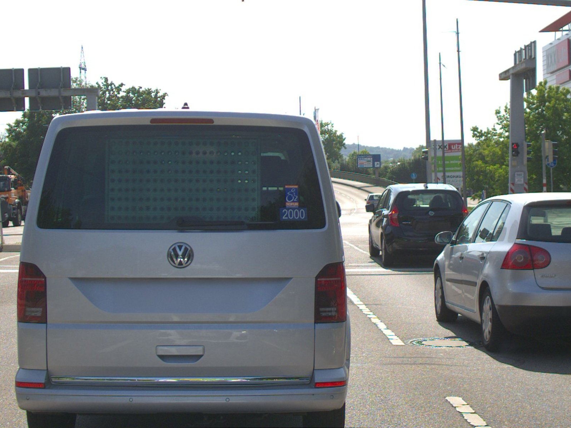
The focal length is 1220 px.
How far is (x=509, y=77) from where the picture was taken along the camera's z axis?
50340 mm

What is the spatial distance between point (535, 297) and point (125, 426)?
204 inches

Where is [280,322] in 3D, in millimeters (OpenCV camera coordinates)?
(-26, 553, 6243)

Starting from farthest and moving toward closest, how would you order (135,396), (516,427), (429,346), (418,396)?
(429,346) → (418,396) → (516,427) → (135,396)

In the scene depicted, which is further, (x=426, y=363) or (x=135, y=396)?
(x=426, y=363)

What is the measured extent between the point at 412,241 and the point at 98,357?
16.1 metres

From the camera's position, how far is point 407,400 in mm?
8774

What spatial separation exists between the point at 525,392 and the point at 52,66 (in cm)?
4495

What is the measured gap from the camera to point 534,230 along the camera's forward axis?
34.9 ft

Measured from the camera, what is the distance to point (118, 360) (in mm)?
6209

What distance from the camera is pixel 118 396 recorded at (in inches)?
245

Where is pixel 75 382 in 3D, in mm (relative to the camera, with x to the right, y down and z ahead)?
(-1071, 856, 6229)

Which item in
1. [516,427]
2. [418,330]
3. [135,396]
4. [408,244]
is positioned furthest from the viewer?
[408,244]

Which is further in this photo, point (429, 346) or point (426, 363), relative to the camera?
point (429, 346)

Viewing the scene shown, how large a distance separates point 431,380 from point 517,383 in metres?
0.68

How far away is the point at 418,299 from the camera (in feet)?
54.7

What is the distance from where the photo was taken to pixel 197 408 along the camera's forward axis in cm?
614

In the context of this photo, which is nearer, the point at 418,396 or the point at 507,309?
the point at 418,396

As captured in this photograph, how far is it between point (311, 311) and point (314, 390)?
0.40 metres

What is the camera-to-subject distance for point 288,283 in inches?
246

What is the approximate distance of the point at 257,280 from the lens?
255 inches

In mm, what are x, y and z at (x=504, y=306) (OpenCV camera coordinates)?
(1968, 826, 11025)

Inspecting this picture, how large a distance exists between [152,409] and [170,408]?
0.09m
